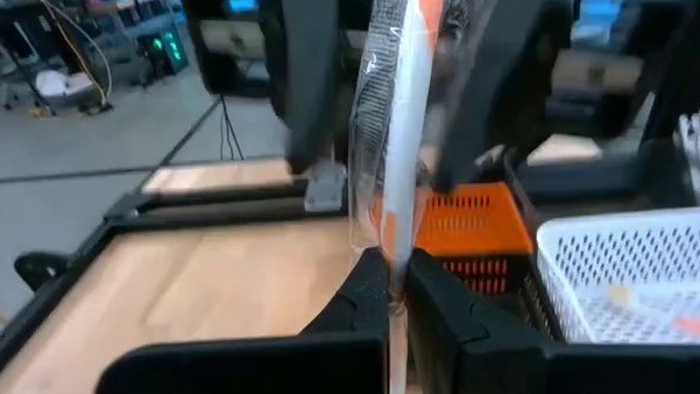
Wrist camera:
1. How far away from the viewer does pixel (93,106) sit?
About 3776 millimeters
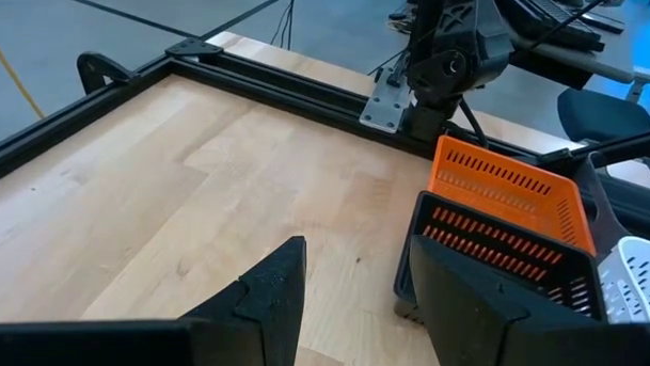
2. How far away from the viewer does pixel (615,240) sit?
About 288 millimeters
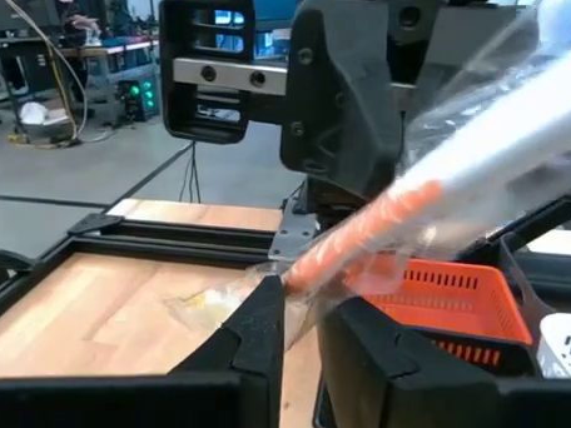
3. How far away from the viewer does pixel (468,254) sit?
About 453 millimeters
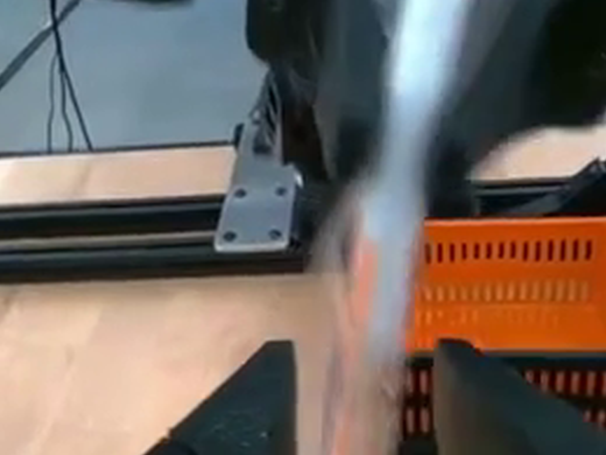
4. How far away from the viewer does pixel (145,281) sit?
About 509 millimeters
